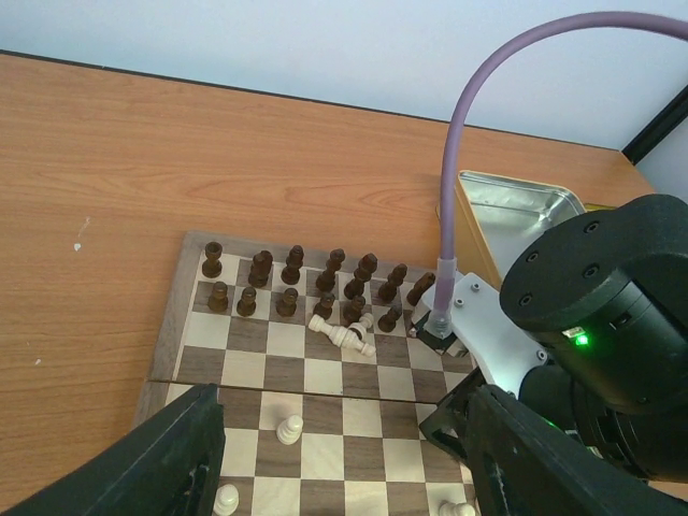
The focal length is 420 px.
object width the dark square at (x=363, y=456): 3 cm
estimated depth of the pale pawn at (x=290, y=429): 28 cm
